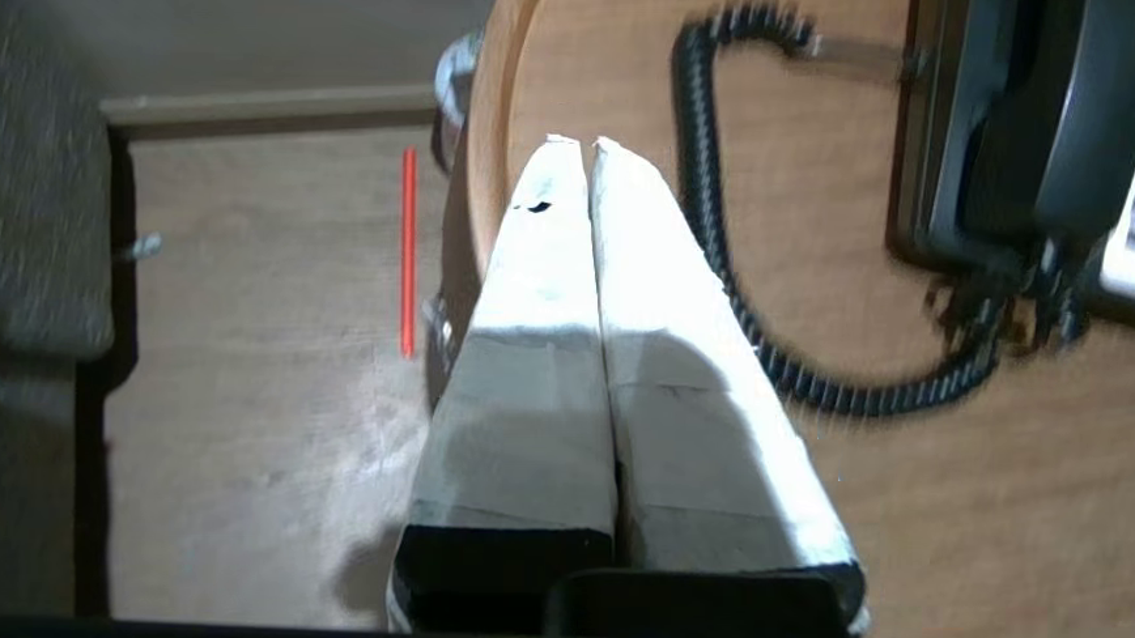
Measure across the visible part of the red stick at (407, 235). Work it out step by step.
Physical span ≈ 23.8 cm
Edge pixels: (407, 148), (407, 357)
Span in the image = 357 - 148 = 209 px
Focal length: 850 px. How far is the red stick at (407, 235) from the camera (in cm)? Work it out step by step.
Distance = focal length × physical span / span in the image = 850 × 23.8 / 209 = 96.8 cm
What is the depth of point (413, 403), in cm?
85.9
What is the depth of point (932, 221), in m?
0.304
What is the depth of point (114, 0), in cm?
65.7
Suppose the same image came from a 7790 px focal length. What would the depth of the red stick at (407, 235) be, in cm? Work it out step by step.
Distance = focal length × physical span / span in the image = 7790 × 23.8 / 209 = 887.1 cm
